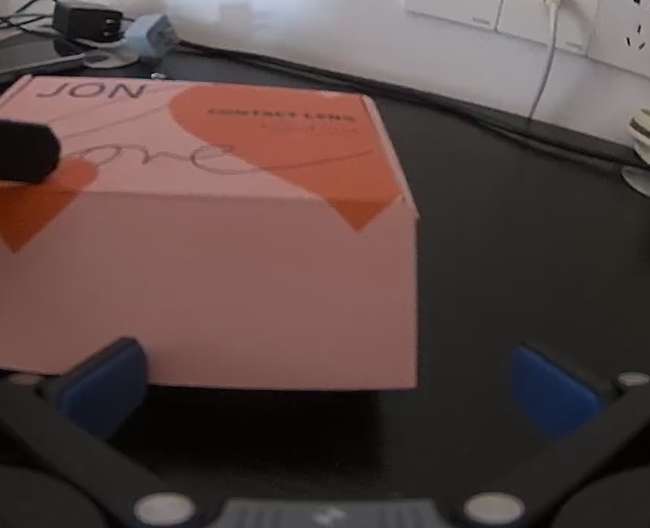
Q1. Is the spot at <49, 168> more distant from the camera than 0.38 m? Answer yes or no.
A1. no

Q2. depth from camera for the spot at <200, 67>
Round it.
A2. 0.46 m

Q3. ok so the spot at <590, 352> and the spot at <110, 158>, which one is further away from the camera in this shot
A3. the spot at <590, 352>

Q4. The spot at <274, 212> is how far from the camera? Round it.
A4. 0.16 m

Q5. Estimate the camera's range to the spot at <136, 311>. Round it.
A5. 0.16 m

